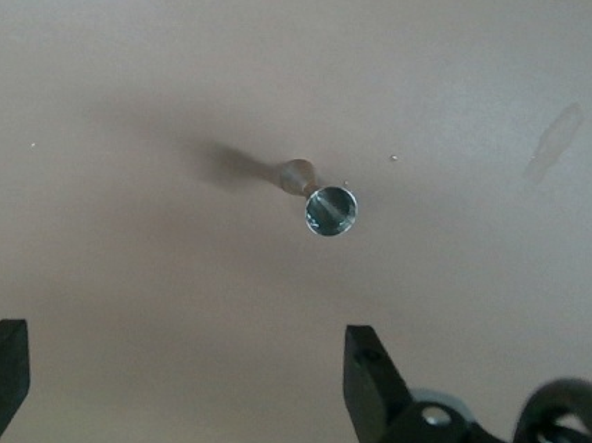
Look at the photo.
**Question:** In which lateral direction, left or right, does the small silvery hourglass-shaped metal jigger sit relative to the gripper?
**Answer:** Right.

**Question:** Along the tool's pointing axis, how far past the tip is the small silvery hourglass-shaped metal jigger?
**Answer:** 13.0 inches.

